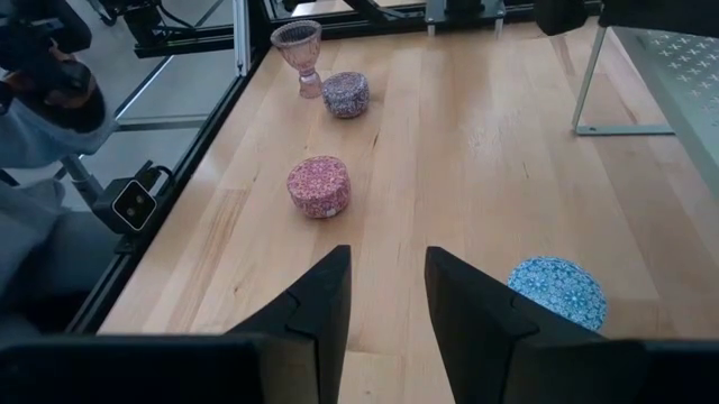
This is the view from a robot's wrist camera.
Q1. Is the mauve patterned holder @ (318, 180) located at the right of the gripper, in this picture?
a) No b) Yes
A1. a

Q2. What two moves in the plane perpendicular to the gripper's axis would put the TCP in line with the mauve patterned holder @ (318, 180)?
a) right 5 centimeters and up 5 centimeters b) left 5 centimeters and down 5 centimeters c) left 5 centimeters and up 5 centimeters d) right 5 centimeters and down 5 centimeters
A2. b

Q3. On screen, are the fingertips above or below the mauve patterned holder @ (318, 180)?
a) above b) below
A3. b

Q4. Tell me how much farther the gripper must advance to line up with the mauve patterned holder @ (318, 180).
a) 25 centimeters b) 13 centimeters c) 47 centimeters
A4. a

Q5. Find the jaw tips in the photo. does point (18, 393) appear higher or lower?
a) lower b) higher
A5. a

